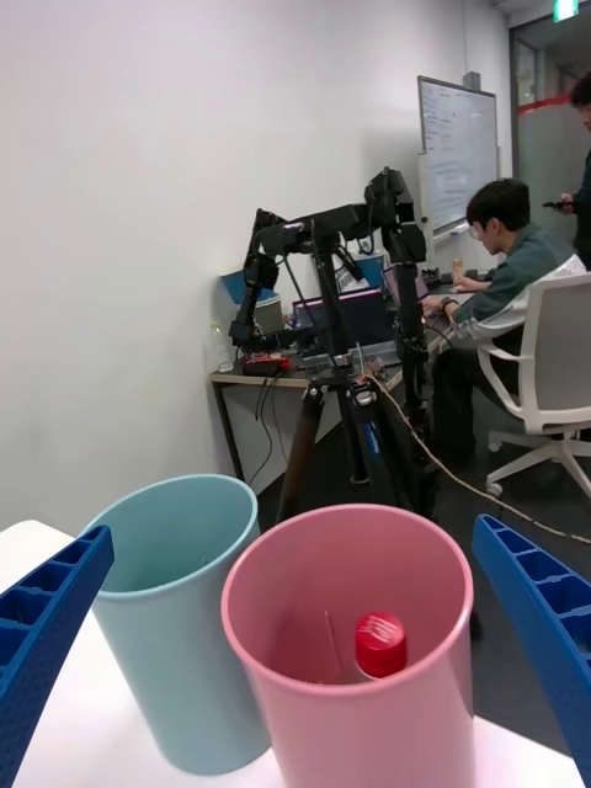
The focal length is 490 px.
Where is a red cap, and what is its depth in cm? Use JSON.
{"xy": [378, 644], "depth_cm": 28.0}
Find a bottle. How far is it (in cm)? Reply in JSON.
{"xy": [218, 349], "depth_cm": 203.3}
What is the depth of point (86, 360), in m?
1.559
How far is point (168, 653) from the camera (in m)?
0.371
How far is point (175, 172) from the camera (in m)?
1.788
